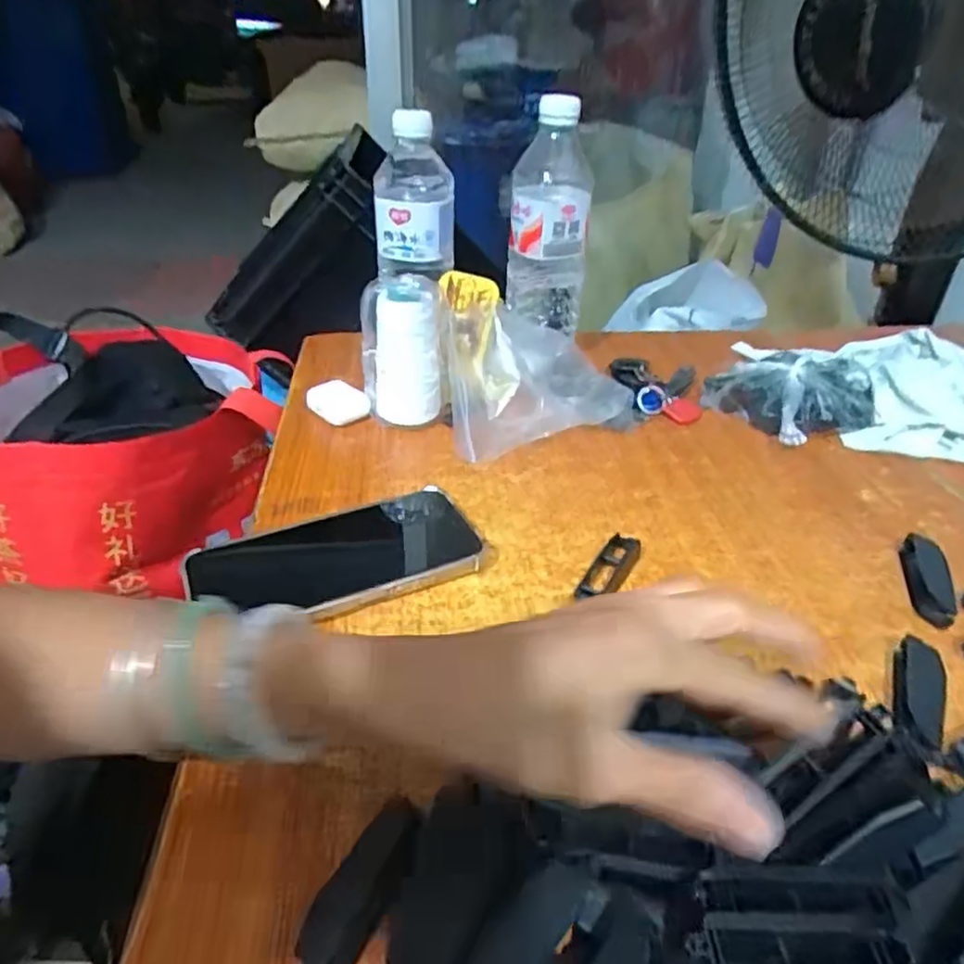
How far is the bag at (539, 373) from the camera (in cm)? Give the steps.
Opposite edges: (450, 393), (630, 393)
True span ~ 14.8 cm
Apparent span = 630 - 450 = 180 px
Focal length ~ 690 px
Depth = focal length * true span / apparent span = 690 * 14.8 / 180 = 56.7 cm
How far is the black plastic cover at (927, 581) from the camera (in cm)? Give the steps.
Opposite edges: (915, 533), (942, 629)
True span ~ 5.9 cm
Apparent span = sqrt((942 - 915)**2 + (629 - 533)**2) = 100 px
Depth = focal length * true span / apparent span = 690 * 5.9 / 100 = 40.7 cm
